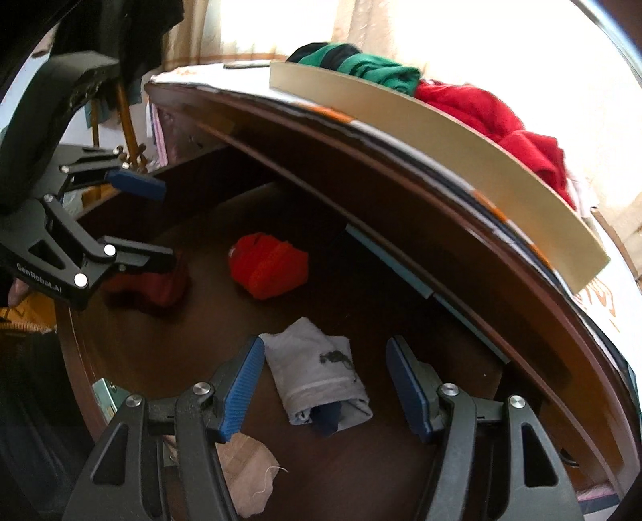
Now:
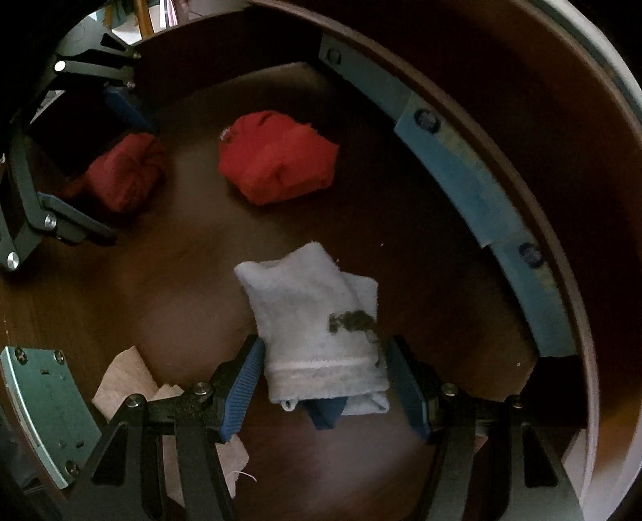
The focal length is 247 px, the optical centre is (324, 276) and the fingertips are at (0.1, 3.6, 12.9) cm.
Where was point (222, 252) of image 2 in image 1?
[240, 332]
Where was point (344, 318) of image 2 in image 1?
[328, 355]
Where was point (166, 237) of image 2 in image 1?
[198, 324]
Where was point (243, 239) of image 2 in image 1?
[253, 323]
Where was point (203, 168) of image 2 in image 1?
[216, 277]
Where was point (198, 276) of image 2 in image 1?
[225, 347]
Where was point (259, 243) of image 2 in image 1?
[265, 324]
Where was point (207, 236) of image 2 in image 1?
[228, 323]
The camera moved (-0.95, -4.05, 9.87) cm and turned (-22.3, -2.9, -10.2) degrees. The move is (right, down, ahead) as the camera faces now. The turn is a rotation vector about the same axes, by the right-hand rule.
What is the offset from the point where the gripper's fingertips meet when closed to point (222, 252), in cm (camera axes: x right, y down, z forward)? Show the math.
Match in image 1: (240, 332)
Lens distortion: too large to triangulate
Depth by eye ≈ 16.4 cm
Right of the camera ≈ -7.2 cm
Down from the camera ≈ -1.7 cm
Offset = (right, down, depth) - fingertips = (-7.2, -1.7, 16.4) - (0.1, 3.6, 12.9) = (-7.3, -5.3, 3.5) cm
Would closing now pinch that exact spot? no
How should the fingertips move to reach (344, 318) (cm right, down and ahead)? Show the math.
Match in image 1: (328, 355)
Lens distortion: small
Corrected for the turn = (328, 355) rotated by (22.3, 2.9, 10.2) degrees = (335, 257)
Parallax in y = 257 - 318 = -61 px
Pixels from centre = 257 - 276 = -19 px
Depth = (focal length · move down - pixels from centre · move ahead) / parallax = (247 · (-4.05) - (-19) · 9.87) / (-61) = (-1000.35 - (-187.53)) / (-61) = -812.82 / (-61) = 13.3 cm
Right of the camera = (x - centre x) · depth / focal length = (344 - 324) · 13.3 / 247 = 1.1 cm
Down from the camera = (y - centre y) · depth / focal length = (318 - 276) · 13.3 / 247 = 2.3 cm
Offset = (right, down, depth) - fingertips = (1.1, 2.3, 13.3) - (0.1, 3.6, 12.9) = (1.0, -1.3, 0.4) cm
Would closing now pinch that exact spot? maybe
